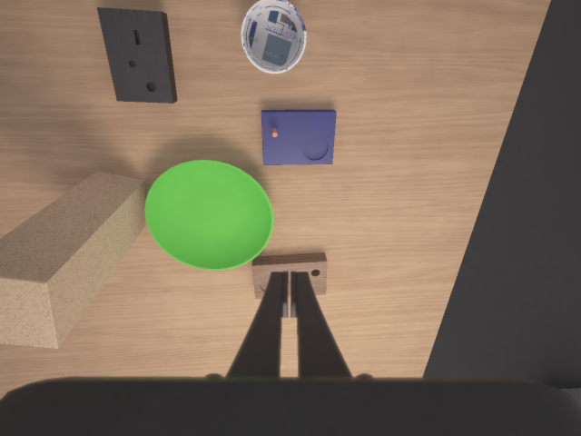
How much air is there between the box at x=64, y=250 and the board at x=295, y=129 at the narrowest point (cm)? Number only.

16

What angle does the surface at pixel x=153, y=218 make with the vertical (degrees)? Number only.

35

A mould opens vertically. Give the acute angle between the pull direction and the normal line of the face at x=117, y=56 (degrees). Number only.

0

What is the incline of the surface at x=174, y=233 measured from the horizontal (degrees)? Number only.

40

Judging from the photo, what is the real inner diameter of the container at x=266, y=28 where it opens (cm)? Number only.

6

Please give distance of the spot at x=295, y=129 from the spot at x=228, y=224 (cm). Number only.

17

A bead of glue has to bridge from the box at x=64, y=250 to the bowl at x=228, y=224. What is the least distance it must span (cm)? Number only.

1

